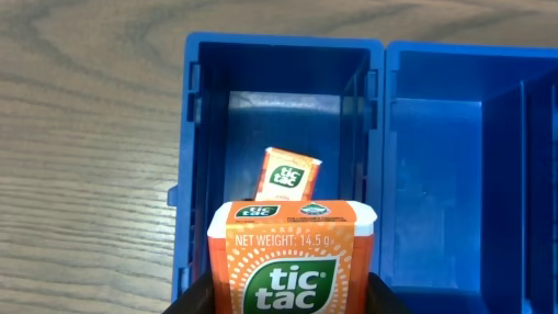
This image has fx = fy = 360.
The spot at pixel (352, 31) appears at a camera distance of 26.4 cm.
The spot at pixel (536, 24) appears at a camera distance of 26.3 cm.
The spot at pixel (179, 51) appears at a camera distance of 26.7 cm.
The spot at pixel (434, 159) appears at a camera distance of 25.2 cm.
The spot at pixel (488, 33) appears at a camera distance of 26.2 cm.
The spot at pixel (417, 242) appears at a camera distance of 24.7 cm.
